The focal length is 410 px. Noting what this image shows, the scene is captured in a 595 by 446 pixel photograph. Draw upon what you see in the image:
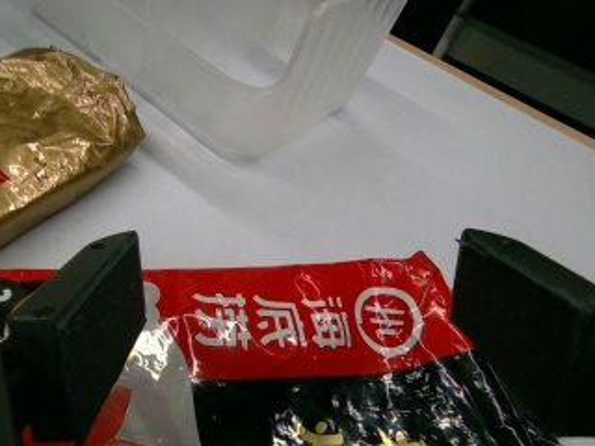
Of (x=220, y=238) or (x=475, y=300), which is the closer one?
(x=475, y=300)

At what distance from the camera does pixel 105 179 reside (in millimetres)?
193

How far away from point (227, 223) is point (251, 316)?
3.02 inches

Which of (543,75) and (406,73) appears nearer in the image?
(406,73)

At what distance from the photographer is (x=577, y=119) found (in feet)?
5.045

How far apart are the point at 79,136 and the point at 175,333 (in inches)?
4.26

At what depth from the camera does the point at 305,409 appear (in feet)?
0.404

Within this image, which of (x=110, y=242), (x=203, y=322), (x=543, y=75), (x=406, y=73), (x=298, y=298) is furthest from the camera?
(x=543, y=75)

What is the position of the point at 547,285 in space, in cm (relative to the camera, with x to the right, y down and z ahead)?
(4.4, 1.1, 7.4)

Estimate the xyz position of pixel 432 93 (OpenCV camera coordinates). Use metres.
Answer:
(0.114, -0.110, 0.354)

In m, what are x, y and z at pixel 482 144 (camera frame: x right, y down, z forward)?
(0.141, -0.061, 0.322)

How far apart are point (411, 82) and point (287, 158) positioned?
17.6 centimetres

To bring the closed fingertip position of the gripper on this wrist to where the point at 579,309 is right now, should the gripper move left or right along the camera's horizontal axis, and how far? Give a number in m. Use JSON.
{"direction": "right", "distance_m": 0.046}

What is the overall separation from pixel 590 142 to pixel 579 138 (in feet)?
0.036

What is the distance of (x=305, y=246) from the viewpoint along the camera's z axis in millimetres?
203

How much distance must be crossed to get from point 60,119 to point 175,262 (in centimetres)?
8.3

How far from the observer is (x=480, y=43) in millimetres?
1527

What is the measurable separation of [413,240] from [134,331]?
0.574 ft

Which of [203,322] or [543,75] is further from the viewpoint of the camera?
[543,75]

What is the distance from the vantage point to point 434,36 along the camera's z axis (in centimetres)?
168.2

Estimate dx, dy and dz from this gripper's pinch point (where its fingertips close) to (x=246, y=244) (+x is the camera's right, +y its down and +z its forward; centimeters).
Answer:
(-2.4, 0.4, 8.0)

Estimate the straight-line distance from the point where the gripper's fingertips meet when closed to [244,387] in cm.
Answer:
4.5

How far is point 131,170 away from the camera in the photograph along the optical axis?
20.2cm

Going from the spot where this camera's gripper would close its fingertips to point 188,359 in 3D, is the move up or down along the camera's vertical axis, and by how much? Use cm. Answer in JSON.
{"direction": "down", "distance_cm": 3.3}

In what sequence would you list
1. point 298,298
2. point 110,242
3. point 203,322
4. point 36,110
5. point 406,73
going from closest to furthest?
point 110,242, point 203,322, point 298,298, point 36,110, point 406,73

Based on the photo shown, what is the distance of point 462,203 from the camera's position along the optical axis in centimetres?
26.4

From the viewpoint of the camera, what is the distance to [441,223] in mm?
246
